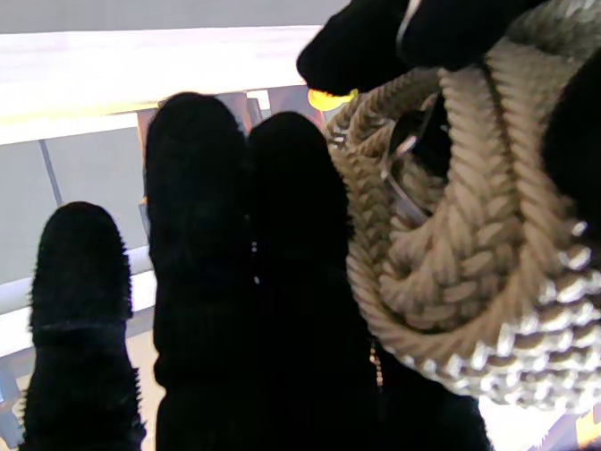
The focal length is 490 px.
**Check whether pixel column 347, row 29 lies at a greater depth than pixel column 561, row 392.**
yes

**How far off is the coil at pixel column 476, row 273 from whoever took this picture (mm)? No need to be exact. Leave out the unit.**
83

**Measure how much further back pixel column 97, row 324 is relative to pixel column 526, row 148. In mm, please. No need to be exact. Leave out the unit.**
29

